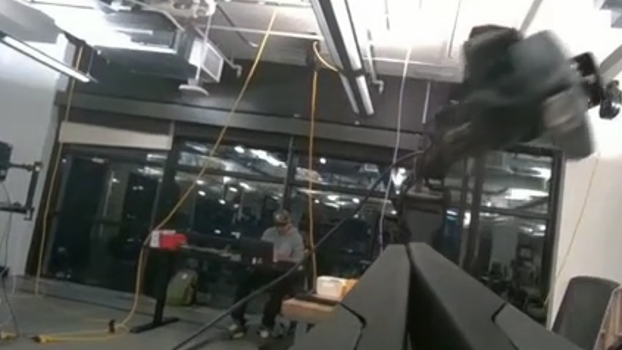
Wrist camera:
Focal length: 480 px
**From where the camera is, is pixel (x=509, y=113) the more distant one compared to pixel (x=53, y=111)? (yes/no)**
No.

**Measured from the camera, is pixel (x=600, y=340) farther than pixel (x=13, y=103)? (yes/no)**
No.

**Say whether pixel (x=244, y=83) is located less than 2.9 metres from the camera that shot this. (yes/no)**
No.

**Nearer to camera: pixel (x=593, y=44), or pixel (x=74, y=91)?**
pixel (x=593, y=44)

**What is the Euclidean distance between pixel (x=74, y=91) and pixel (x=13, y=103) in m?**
0.71

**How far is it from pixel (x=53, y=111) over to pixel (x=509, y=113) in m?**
6.01

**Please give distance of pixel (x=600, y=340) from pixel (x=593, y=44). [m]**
2.79

